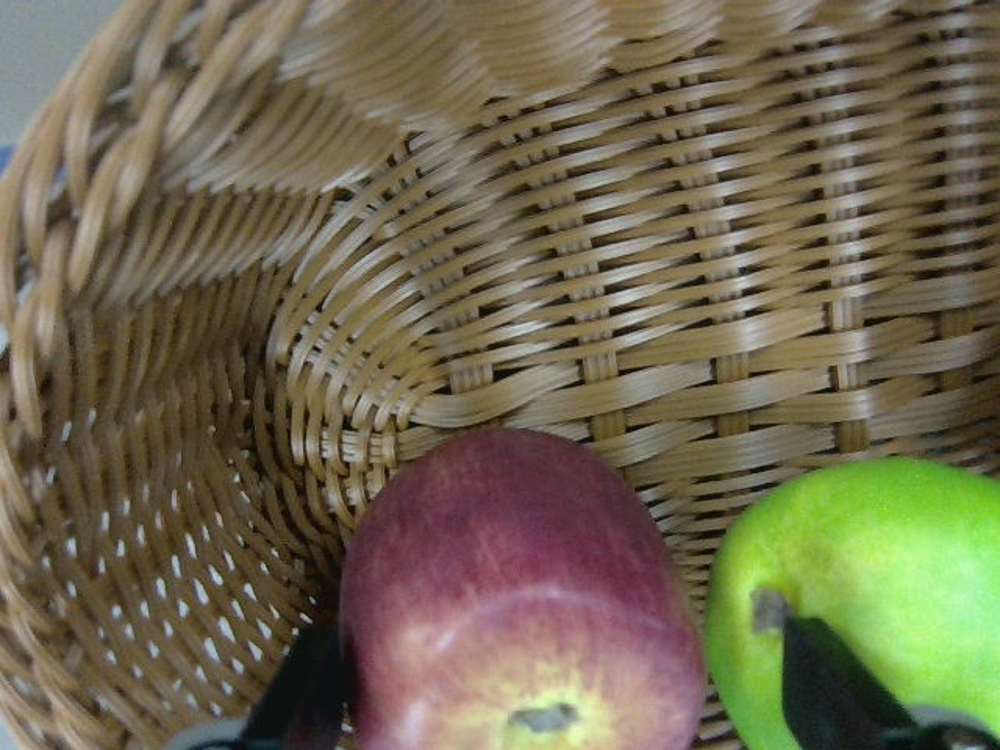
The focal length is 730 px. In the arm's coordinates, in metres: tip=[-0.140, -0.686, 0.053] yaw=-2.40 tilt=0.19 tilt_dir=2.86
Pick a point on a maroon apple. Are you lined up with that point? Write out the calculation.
Maroon apple: pixel (516, 608)
Spot straight below the gripper: (557, 638)
Error right in the picture ≈ -0.011 m
Error up in the picture ≈ 0.025 m
Picture right, in the arm's axes = (cos(yaw), sin(yaw)) = (cos(-2.40), sin(-2.40)) = (-0.737, -0.675)
Picture up, in the arm's axes = (-sin(yaw), cos(yaw)) = (0.675, -0.737)
Move = error right × picture right + error up × picture up = -0.011 × (-0.737, -0.675) + 0.025 × (0.675, -0.737) = (0.025, -0.011) m
New position = tip + move = (-0.140, -0.686) + (0.025, -0.011) = (-0.115, -0.697) m
Distance to move = √(0.025² + (-0.011)²) = 0.027 m
Lined up (within 0.02 m)? 0.027 ≥ 0.02, so no
